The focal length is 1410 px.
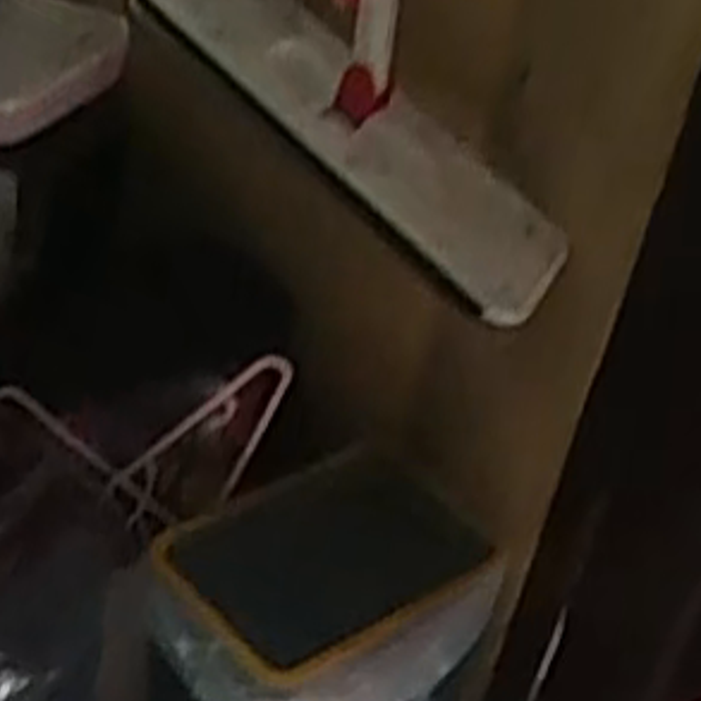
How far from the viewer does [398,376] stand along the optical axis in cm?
110.6

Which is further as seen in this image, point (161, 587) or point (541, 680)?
point (541, 680)

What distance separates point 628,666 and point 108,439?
0.477m

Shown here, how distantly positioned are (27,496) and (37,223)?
0.226 meters

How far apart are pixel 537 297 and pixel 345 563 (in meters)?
0.345

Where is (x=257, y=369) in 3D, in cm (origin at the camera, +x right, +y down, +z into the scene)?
(-7.2, 1.5, 107.6)

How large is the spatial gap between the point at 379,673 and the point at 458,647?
0.258ft

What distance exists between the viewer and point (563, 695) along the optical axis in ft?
3.941

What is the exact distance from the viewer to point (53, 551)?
102.7 cm

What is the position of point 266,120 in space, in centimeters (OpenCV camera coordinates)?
(-5.8, -15.8, 97.6)

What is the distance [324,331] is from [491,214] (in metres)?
0.169

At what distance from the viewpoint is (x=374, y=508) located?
1201 millimetres

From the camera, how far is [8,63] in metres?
1.172

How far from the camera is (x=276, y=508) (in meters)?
1.187

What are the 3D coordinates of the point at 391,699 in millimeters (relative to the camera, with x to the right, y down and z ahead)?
(31, 266, 1066)

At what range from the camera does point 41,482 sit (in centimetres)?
104.7

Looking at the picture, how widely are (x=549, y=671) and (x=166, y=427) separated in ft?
1.258

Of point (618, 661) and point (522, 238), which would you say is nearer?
point (522, 238)

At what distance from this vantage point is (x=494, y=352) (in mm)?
1082

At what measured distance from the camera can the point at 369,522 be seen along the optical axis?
47.59 inches

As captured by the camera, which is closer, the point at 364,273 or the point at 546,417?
the point at 364,273
